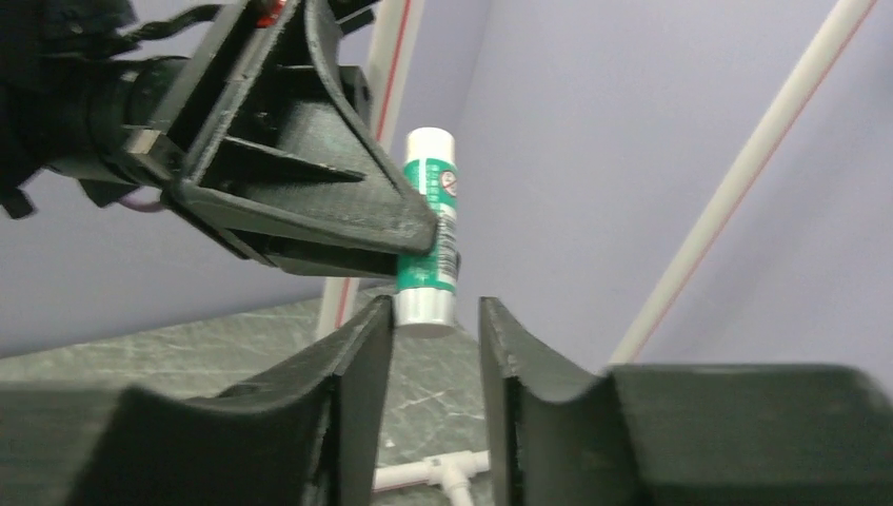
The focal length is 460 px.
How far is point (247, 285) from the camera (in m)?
0.768
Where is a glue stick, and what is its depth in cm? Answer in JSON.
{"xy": [425, 273], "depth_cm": 14.3}
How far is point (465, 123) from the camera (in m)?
0.862
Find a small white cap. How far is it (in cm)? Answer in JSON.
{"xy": [429, 141], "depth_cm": 16.5}
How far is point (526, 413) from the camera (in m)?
0.063
